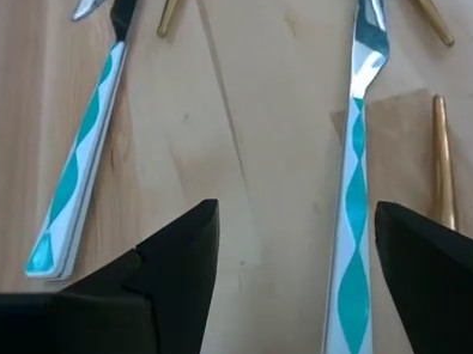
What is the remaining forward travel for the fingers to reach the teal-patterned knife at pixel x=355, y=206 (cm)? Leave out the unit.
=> 3.0
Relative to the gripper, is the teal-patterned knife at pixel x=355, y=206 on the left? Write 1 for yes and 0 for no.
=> 0
